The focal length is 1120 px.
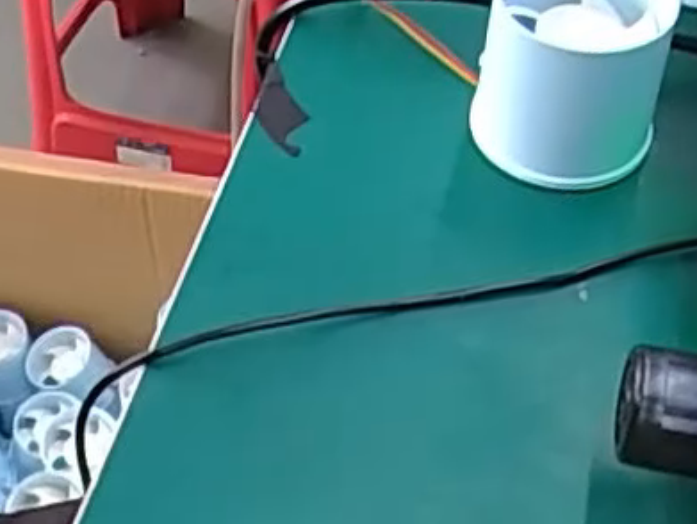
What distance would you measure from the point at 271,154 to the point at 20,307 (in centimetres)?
59.4

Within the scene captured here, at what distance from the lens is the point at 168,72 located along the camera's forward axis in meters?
1.51

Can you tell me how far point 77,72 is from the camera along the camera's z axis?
4.892ft

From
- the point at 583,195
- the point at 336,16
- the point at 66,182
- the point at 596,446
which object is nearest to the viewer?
the point at 596,446

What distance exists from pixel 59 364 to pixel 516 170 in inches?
24.06

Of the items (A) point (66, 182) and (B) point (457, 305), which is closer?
(B) point (457, 305)

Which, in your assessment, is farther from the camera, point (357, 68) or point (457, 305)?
point (357, 68)

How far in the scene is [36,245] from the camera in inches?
32.52

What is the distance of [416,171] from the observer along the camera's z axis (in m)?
0.34

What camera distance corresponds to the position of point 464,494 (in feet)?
0.90

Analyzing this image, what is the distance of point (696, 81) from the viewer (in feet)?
1.18

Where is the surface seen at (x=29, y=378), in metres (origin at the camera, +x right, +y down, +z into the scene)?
(-0.243, 0.088, 0.862)

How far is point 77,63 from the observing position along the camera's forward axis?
1.48 meters

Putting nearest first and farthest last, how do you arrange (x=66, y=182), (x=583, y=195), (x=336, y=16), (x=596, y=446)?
(x=596, y=446) → (x=583, y=195) → (x=336, y=16) → (x=66, y=182)

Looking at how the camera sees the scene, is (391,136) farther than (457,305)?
Yes

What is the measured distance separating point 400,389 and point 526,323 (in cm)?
4.3

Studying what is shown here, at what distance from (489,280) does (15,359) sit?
24.84 inches

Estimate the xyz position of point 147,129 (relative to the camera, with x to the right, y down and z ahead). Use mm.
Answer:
(-218, -144, 1211)

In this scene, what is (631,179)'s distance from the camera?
0.34 m

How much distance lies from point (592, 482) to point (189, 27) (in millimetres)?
1336

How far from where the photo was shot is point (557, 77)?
0.31 m

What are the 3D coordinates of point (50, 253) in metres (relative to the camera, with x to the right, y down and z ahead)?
(-0.220, -0.006, 0.832)
